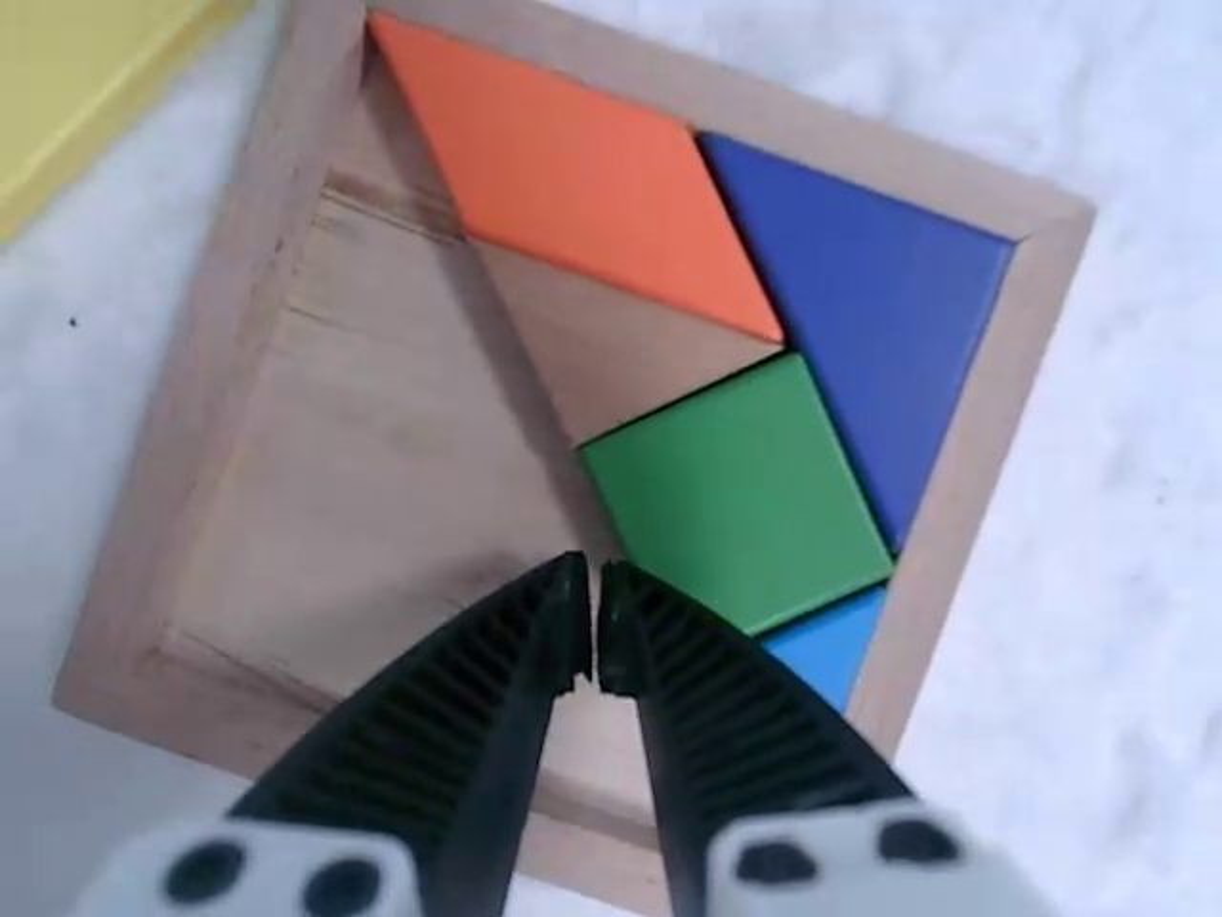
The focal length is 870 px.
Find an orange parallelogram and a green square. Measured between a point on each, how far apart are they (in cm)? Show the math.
Orange parallelogram: at (564, 161), depth ≈ 12.5 cm
Green square: at (736, 488), depth ≈ 12.6 cm
Difference across the image ≈ 5.3 cm
Depth difference = 12.6 − 12.5 = 0.1 cm
Total distance = √(difference across the image² + depth difference²) = √(5.3² + 0.1²) = 5.3 cm
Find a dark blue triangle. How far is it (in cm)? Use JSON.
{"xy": [869, 308], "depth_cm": 12.5}
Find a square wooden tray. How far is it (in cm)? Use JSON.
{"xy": [231, 365], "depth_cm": 13.1}
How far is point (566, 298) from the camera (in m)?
0.127
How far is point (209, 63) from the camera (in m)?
0.133
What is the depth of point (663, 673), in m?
0.102
